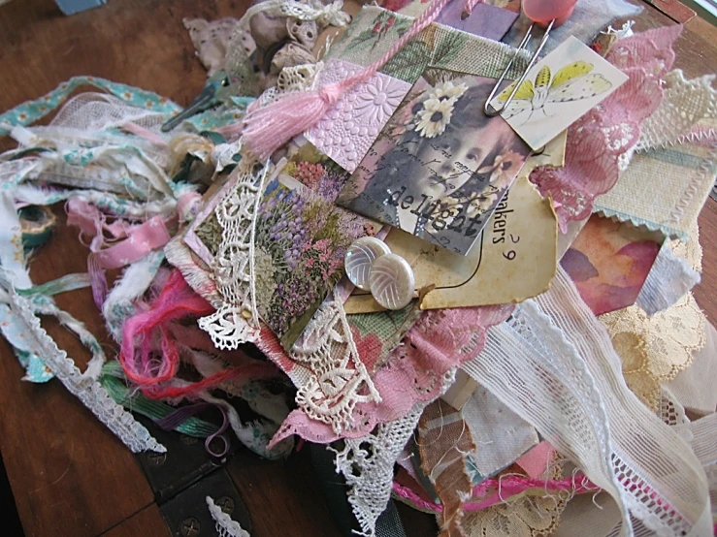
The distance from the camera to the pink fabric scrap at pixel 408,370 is 32.0 cm.
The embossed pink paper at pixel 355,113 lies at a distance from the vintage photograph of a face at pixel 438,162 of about 4.6 cm.
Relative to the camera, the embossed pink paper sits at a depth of 34.8 cm.
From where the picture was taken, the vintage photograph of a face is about 31.9 cm away.
